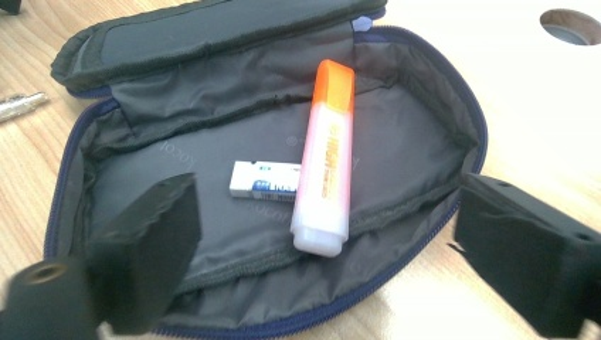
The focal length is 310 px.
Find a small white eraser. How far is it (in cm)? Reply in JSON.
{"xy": [264, 180], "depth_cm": 15.8}
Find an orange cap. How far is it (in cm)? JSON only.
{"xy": [335, 81], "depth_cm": 18.3}
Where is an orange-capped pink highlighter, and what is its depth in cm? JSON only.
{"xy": [319, 216], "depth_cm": 13.3}
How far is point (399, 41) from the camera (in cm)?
19.0
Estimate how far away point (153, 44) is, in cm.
19.7
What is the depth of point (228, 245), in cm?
15.0
